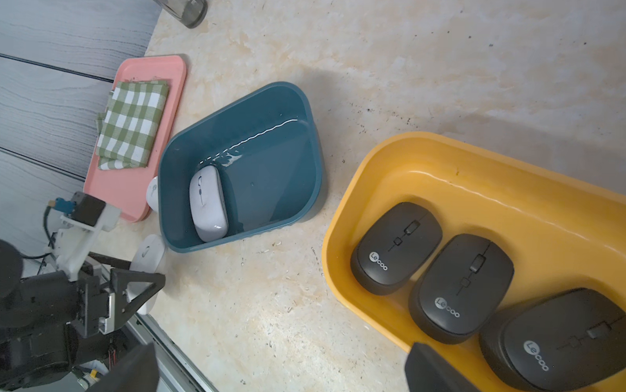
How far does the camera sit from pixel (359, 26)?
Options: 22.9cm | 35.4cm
35.4cm
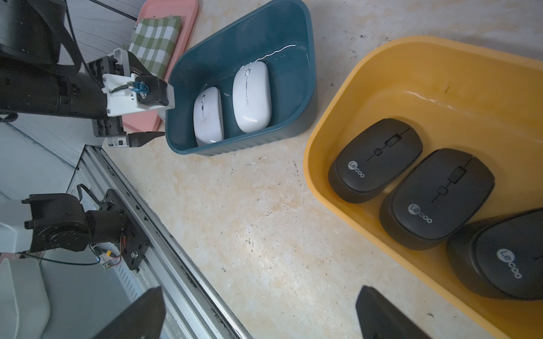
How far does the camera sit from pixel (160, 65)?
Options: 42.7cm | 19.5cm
42.7cm
